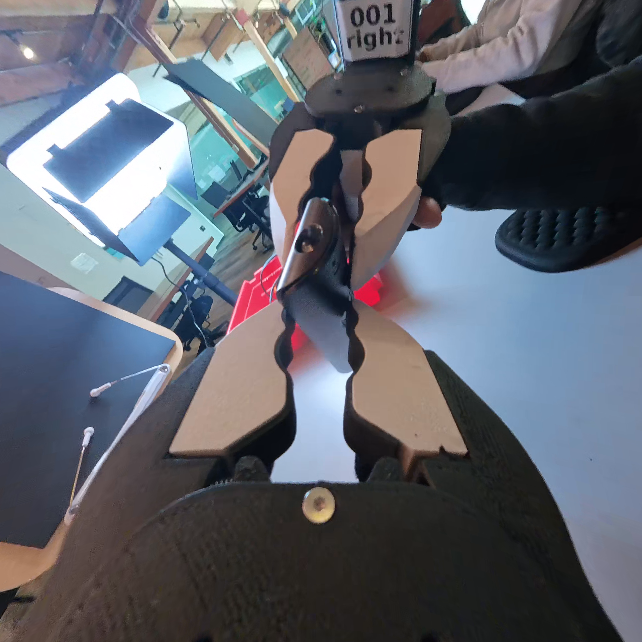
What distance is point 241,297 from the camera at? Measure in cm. approx. 60.3 centimeters
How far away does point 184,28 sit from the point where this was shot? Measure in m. approx. 4.790 meters
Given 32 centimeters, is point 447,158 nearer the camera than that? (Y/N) Y
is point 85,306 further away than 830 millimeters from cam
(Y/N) N
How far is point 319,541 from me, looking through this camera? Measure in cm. approx. 4.5 centimeters
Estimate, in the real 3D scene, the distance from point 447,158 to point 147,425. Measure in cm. approx. 26.5 centimeters
